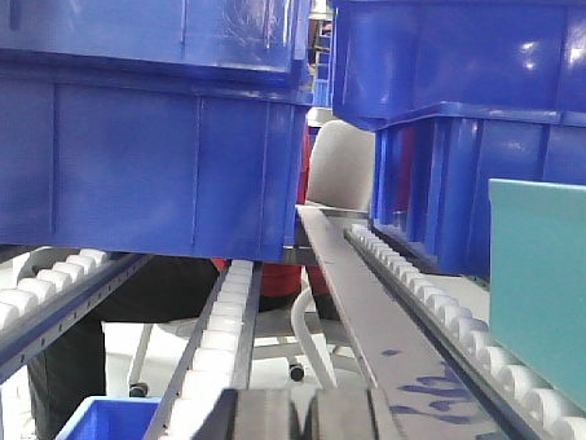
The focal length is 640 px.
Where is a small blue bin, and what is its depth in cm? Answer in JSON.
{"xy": [86, 158], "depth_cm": 61.0}
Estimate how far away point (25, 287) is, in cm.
51.9
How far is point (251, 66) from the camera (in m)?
0.54
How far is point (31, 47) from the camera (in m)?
0.54
